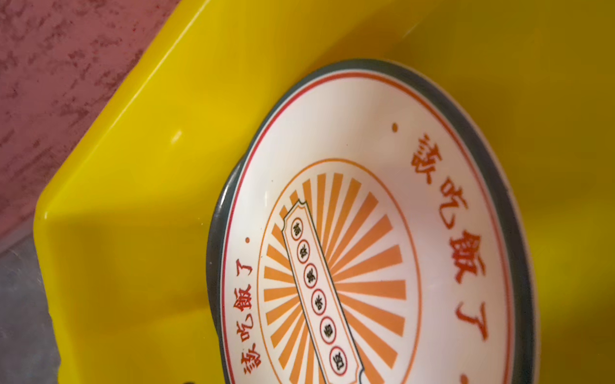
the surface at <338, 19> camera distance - 0.153 m
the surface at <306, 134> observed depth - 0.139 m
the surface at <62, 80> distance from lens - 0.257 m
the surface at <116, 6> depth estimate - 0.211 m
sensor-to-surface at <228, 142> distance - 0.188 m
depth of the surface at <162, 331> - 0.185 m
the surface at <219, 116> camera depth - 0.172 m
